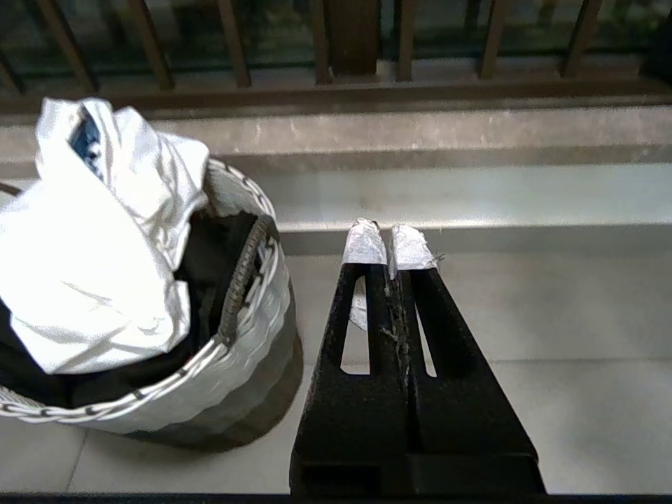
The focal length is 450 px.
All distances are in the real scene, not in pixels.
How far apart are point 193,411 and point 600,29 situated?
0.727 metres

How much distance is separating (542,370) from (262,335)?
48.3cm

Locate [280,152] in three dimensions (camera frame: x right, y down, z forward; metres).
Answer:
(-0.083, -0.150, 0.697)

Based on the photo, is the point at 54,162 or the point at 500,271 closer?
the point at 54,162

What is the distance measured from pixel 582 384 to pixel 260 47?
72.4 cm

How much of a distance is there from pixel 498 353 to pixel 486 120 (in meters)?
0.376

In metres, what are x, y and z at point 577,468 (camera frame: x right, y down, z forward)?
(0.344, 0.309, 0.637)

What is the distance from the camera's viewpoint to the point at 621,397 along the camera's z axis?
2.259 ft

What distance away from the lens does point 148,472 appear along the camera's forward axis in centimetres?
68.4

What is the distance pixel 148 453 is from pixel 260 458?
0.172 metres

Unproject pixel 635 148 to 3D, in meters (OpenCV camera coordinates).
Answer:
(0.437, -0.151, 0.653)

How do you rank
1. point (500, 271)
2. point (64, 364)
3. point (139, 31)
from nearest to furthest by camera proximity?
1. point (64, 364)
2. point (139, 31)
3. point (500, 271)

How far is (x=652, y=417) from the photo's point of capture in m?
0.668

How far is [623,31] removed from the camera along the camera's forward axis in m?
0.636

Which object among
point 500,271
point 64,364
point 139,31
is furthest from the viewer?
point 500,271

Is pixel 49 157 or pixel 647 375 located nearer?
pixel 49 157

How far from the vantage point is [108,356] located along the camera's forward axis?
0.448 m

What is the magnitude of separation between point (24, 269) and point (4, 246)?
3.5 cm

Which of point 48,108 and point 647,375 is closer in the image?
point 48,108

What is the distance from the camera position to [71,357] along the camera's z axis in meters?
0.430

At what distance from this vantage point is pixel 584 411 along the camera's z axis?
0.682 m

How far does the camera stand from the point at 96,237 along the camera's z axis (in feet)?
1.419

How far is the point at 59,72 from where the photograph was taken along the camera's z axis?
2.424 ft
